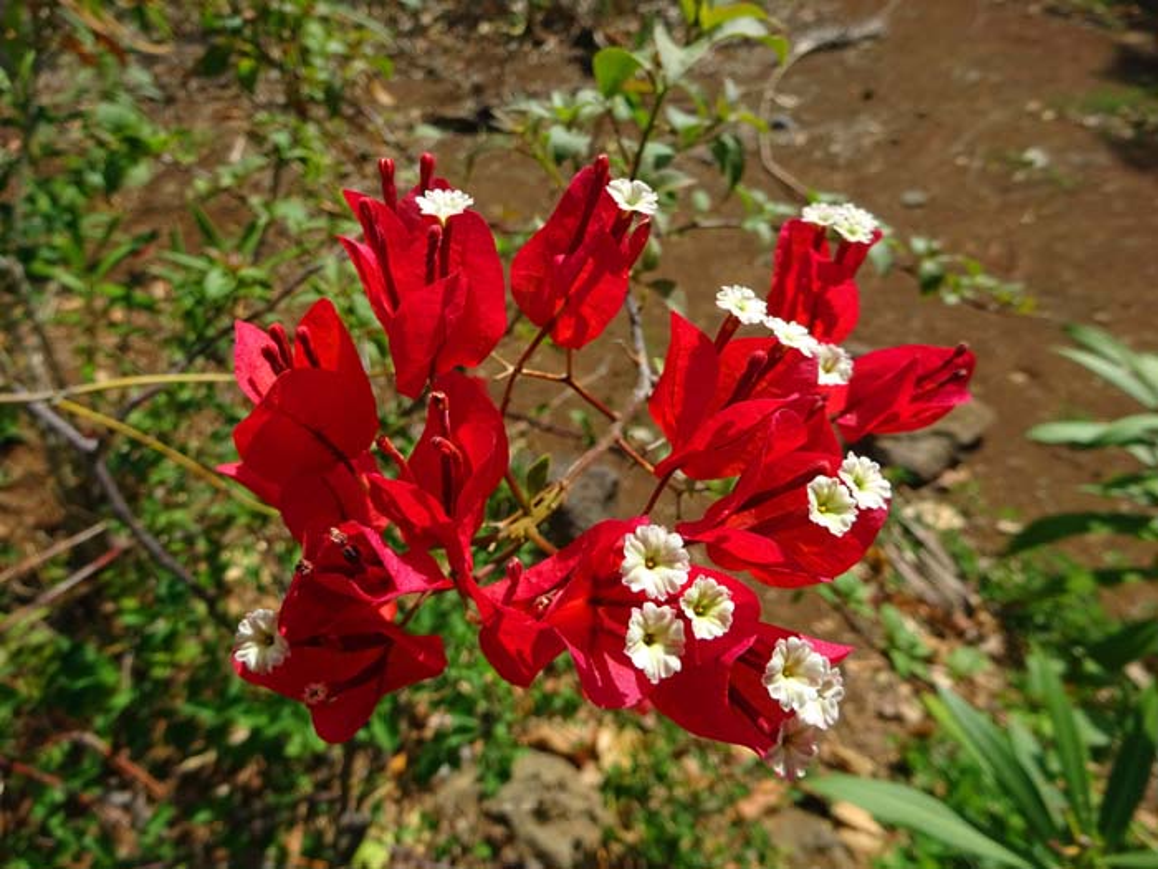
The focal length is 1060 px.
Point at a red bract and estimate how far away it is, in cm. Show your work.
Pixel: (427, 278)
Opposite edges: (387, 161), (457, 366)
Size in the image = sqrt((457 - 387)^2 + (366 - 161)^2) = 217 px
Physical size: about 3.8 cm
Depth = focal length * physical size / size in the image = 1060 * 3.8 / 217 = 18.6 cm
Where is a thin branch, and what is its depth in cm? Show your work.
Pixel: (119, 500)
Opposite edges: (40, 403), (215, 614)
Size in the image = sqrt((215 - 40)^2 + (614 - 403)^2) = 274 px
Physical size: about 7.1 cm
Depth = focal length * physical size / size in the image = 1060 * 7.1 / 274 = 27.5 cm
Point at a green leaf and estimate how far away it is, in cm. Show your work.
Pixel: (915, 815)
Opposite edges: (818, 778), (1031, 864)
Size in the image = sqrt((1031 - 818)^2 + (864 - 778)^2) = 230 px
Physical size: about 7.6 cm
Depth = focal length * physical size / size in the image = 1060 * 7.6 / 230 = 35.0 cm
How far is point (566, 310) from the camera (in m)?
0.198
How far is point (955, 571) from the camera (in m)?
0.490
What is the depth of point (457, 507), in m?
0.179
